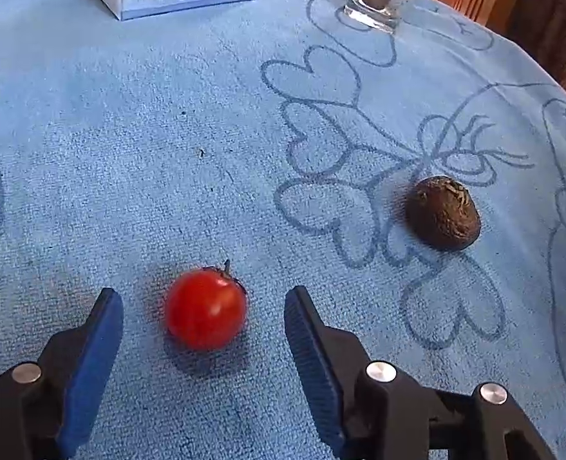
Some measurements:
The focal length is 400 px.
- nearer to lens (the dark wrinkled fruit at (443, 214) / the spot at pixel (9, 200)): spot at pixel (9, 200)
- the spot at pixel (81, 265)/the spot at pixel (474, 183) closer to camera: spot at pixel (81, 265)
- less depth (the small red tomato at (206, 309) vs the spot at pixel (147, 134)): small red tomato at (206, 309)
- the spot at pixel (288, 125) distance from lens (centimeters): 20.6
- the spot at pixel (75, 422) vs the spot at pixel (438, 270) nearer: spot at pixel (75, 422)
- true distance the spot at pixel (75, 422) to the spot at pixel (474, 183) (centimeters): 23.3
